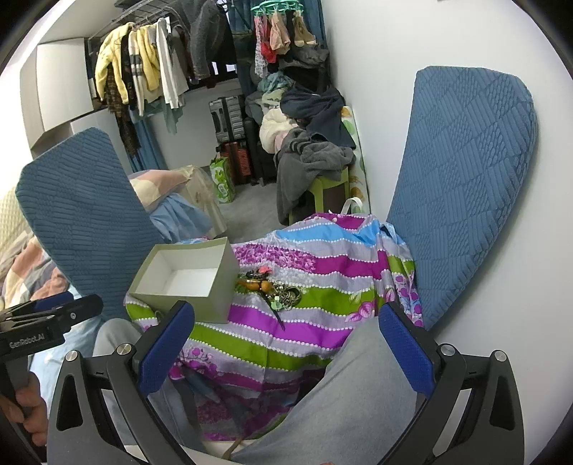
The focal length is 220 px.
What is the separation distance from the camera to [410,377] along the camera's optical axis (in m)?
0.069

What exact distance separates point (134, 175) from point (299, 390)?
0.976m

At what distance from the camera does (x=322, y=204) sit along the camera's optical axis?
99.8 centimetres

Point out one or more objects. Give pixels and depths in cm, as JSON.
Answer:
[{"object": "box", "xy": [186, 277], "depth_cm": 59.9}, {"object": "green stool", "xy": [318, 198], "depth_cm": 98.1}]

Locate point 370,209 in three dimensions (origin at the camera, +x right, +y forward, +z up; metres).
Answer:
(0.428, 1.045, 0.149)

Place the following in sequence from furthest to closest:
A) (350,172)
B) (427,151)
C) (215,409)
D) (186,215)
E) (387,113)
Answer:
(350,172)
(186,215)
(387,113)
(215,409)
(427,151)

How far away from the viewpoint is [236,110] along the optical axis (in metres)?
1.560

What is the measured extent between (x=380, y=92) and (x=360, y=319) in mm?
746

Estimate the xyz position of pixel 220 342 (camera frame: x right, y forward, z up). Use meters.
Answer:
(-0.138, 0.424, -0.223)

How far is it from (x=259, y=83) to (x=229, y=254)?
5.571 feet

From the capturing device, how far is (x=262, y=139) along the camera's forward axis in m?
1.462

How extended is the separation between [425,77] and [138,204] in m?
0.843

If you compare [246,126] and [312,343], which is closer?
[312,343]

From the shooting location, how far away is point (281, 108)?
120.0 centimetres

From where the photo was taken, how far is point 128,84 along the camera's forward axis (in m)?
0.933

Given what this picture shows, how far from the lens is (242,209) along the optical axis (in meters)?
1.693

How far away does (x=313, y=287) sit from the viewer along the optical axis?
0.514 m

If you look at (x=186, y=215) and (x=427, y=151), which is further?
(x=186, y=215)
